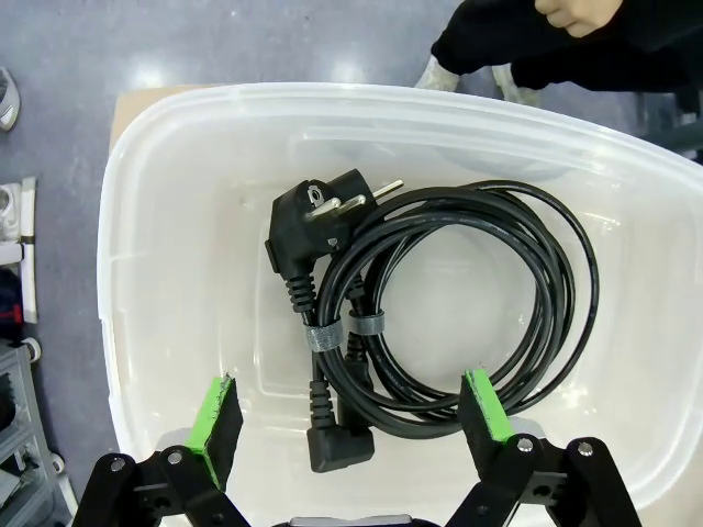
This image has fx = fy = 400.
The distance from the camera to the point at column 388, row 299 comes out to 0.250 meters.
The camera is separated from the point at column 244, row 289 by 0.241 meters.
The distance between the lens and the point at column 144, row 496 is 0.083 meters.
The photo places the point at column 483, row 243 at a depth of 0.248 meters.
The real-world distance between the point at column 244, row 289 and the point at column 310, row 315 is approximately 0.060 meters.
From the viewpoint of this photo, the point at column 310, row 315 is 0.203 meters away.
